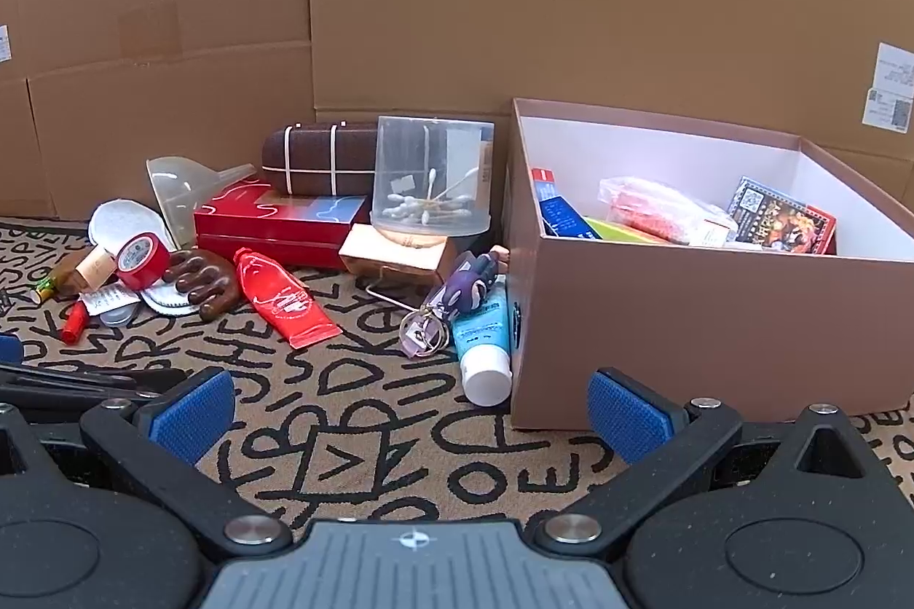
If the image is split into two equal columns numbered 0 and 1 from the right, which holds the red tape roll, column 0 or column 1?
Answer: column 1
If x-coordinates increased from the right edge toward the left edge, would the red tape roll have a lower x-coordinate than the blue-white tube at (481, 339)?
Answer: no
